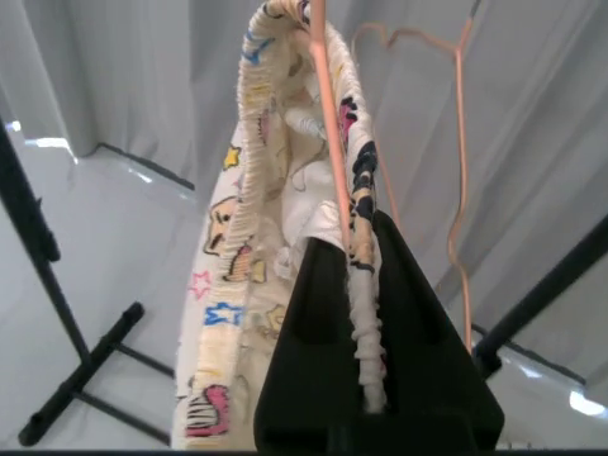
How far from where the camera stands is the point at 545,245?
1022 mm

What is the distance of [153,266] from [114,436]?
1.607 feet

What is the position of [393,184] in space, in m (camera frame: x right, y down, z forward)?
(0.257, -0.126, 1.173)

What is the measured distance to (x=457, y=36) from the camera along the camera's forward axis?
0.858 meters

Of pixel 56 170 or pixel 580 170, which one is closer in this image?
pixel 580 170

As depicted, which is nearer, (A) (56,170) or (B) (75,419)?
(B) (75,419)

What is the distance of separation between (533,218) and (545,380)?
1.936 ft

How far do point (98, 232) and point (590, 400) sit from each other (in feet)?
5.340

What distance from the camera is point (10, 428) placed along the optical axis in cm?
94.7

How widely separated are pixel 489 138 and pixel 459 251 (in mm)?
335

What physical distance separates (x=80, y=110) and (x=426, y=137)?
1.177 metres

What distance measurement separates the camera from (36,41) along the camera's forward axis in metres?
1.231

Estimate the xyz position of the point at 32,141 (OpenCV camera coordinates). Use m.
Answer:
(-1.014, -0.324, 1.549)

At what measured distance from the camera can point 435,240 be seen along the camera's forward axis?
3.863 feet

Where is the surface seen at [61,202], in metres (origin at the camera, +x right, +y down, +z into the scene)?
(-0.813, -0.087, 1.393)

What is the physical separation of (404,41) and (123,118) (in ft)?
3.413

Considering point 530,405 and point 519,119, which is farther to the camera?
point 530,405

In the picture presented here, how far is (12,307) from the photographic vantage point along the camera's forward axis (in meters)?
1.132

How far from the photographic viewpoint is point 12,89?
4.669 feet

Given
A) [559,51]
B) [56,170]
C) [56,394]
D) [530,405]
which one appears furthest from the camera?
[56,170]

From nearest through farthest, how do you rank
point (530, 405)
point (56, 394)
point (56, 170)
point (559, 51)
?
point (559, 51) → point (56, 394) → point (530, 405) → point (56, 170)

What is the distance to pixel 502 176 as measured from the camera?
0.978 m

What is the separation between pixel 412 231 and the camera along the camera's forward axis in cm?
121.9
